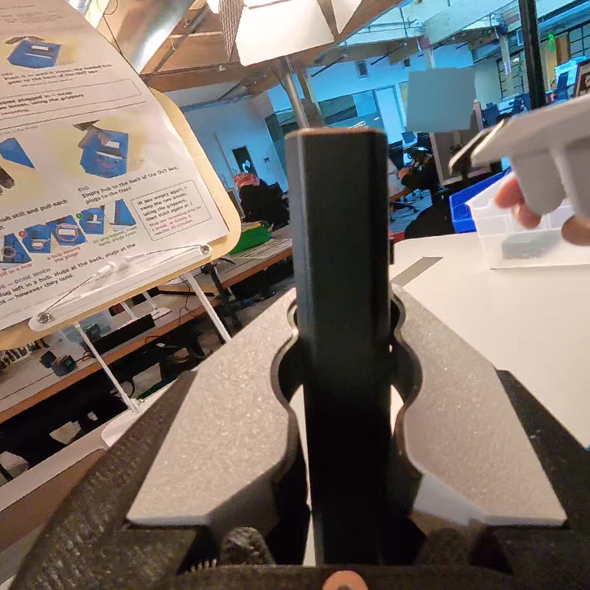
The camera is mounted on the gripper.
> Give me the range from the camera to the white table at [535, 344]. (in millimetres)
339
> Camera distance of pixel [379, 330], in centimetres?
9.5
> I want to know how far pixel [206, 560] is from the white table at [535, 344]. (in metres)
0.367
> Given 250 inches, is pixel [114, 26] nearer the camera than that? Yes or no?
yes
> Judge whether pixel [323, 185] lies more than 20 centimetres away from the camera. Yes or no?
no
